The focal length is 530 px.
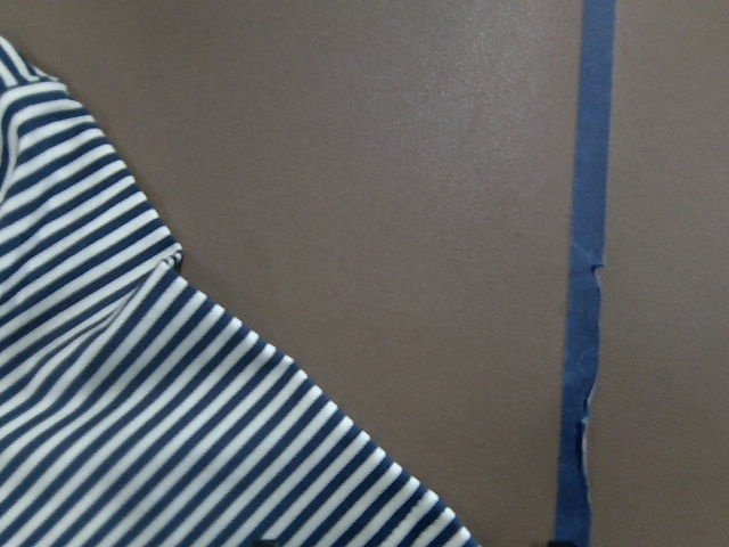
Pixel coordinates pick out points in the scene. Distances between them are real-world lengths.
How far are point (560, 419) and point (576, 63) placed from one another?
10.9 cm

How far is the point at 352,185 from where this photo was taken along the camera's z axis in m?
0.162

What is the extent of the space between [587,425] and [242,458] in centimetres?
10.0

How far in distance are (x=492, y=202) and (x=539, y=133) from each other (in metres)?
0.026

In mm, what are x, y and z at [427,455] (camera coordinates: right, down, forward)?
(18, 53, 153)

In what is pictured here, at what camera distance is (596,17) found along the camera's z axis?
16.6 cm

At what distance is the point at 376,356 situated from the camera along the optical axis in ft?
0.513

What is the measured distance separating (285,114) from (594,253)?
0.103 metres

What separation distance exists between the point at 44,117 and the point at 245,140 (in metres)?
0.057

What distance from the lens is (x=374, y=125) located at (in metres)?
0.163

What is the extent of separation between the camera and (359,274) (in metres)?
0.159

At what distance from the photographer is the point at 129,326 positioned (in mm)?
151

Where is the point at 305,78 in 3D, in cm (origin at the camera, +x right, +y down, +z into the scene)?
(-1.9, -6.1, 16.5)

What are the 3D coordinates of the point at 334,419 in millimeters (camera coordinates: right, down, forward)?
(-9, 43, 153)

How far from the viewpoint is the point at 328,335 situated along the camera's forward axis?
157 millimetres

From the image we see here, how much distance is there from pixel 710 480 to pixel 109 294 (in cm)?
18.3

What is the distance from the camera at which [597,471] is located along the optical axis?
152 millimetres

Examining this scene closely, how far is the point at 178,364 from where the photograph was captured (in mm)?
155
